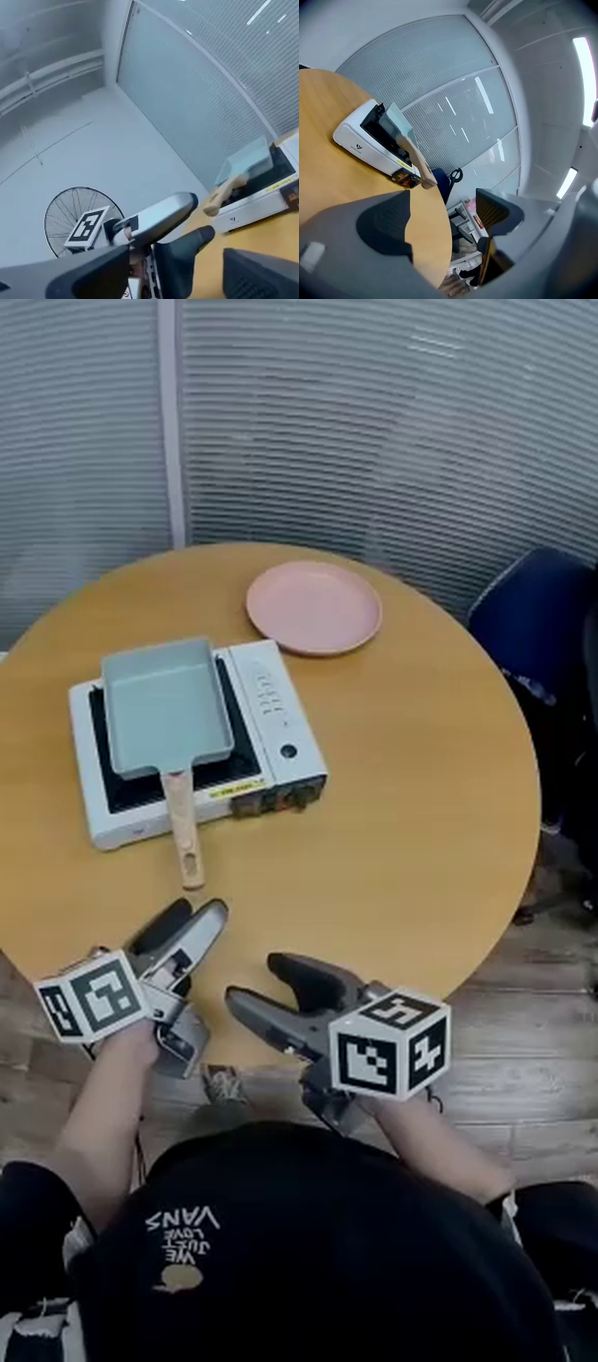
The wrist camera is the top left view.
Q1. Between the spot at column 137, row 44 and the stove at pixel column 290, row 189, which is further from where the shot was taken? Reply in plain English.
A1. I think the spot at column 137, row 44.

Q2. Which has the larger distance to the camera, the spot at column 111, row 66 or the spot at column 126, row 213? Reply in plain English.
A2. That would be the spot at column 111, row 66.

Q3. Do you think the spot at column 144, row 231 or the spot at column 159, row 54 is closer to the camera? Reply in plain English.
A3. The spot at column 144, row 231 is nearer the lens.

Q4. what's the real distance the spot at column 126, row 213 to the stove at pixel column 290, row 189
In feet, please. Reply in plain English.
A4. I'd say 5.0 feet.

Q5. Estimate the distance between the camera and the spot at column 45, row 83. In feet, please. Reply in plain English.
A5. The spot at column 45, row 83 sits about 5.4 feet away.

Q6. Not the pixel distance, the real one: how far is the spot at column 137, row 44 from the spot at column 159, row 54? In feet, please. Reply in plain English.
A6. I get 1.0 feet.

